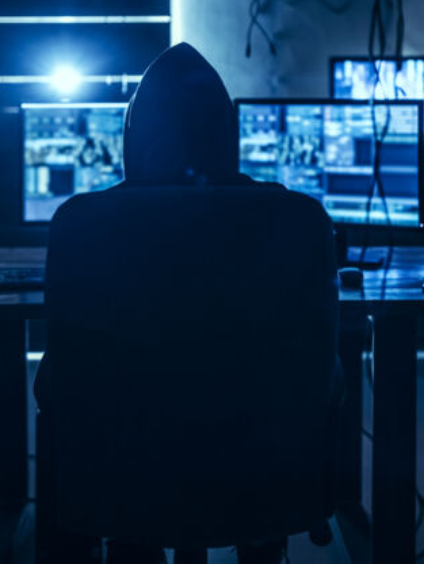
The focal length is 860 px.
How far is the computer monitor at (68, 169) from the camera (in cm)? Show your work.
Edges: (47, 103), (47, 222)
Actual size ≈ 30.5 cm
Size in pixels = 222 − 103 = 119 px
Distance from the camera = focal length × actual size ÷ size in pixels = 860 × 30.5 ÷ 119 = 220.4 cm
